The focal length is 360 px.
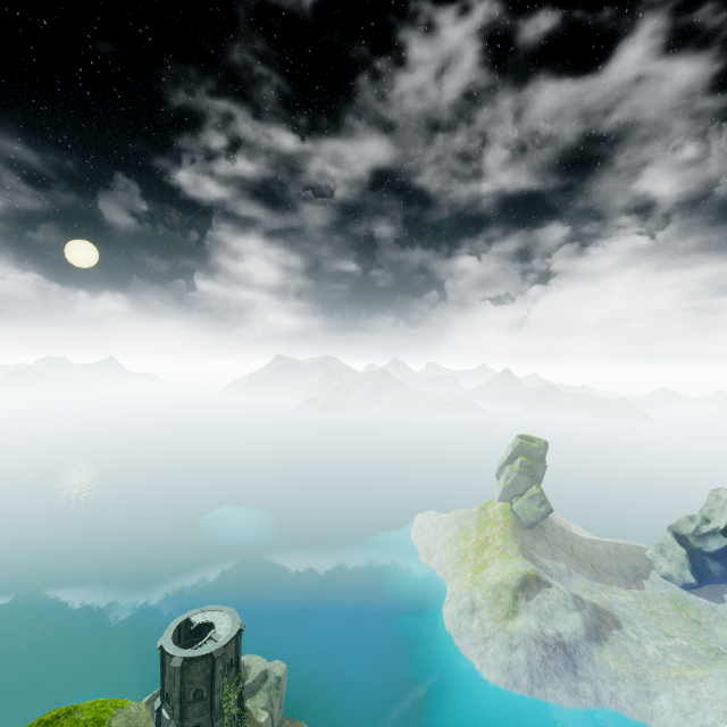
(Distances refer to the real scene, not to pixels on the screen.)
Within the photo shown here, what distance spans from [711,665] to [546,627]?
64.8 feet

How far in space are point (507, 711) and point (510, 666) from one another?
469 centimetres

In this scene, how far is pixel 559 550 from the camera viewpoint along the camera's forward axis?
227 feet

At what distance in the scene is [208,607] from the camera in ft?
126

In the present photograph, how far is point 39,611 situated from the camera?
7025 cm

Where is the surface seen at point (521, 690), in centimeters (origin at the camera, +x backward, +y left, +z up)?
(-4575, -1994, -4110)

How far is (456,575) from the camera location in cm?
6825

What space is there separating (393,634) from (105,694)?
1639 inches

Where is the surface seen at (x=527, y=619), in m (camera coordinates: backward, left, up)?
(-51.81, -23.40, -36.51)

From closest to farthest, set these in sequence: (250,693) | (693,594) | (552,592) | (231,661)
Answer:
(231,661) → (250,693) → (552,592) → (693,594)

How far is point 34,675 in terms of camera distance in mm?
56938

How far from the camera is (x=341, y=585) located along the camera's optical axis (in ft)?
254

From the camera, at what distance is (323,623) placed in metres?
67.7

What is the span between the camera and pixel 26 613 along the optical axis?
227 ft

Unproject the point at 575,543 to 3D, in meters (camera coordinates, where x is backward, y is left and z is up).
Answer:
(-71.19, -41.49, -35.26)

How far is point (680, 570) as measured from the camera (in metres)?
60.2

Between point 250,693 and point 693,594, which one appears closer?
point 250,693

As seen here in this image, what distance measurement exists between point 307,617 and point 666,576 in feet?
210

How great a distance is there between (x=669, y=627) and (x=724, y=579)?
14024 mm

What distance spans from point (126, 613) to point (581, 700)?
7920 centimetres

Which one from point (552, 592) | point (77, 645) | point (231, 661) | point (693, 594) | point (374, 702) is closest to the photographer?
point (231, 661)

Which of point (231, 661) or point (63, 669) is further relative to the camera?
point (63, 669)

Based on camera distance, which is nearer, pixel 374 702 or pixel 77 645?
pixel 374 702
